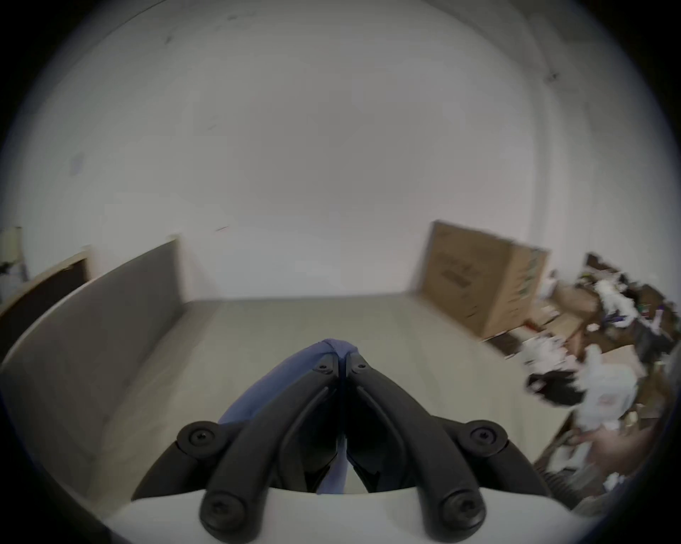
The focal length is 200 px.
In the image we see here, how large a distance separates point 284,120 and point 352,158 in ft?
1.343

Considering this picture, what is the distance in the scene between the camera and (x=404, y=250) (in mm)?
1201

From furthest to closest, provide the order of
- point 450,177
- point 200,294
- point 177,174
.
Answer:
point 450,177
point 200,294
point 177,174

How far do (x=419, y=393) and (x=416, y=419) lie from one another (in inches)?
25.53

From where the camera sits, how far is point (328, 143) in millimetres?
893

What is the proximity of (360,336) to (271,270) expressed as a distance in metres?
0.574

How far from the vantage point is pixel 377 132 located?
92.0cm

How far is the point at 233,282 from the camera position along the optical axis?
1.005 m

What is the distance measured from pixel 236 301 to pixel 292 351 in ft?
1.759

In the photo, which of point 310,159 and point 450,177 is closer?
point 310,159

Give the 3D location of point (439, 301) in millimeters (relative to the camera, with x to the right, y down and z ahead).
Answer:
(601, 175, 1133)

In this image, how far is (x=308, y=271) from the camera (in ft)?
3.591

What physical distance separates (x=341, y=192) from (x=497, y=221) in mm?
1343

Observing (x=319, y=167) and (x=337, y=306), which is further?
(x=337, y=306)

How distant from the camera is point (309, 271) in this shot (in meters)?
1.096

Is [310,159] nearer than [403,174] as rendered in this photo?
Yes

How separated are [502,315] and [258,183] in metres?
1.386

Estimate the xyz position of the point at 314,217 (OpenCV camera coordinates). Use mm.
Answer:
(-134, -287, 1007)

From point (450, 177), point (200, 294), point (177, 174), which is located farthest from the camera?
point (450, 177)

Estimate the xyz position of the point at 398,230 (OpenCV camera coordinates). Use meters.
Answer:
(0.343, -0.251, 1.147)

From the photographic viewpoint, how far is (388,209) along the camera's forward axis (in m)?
1.089

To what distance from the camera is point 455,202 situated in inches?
46.22

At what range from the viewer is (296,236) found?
101.6 centimetres
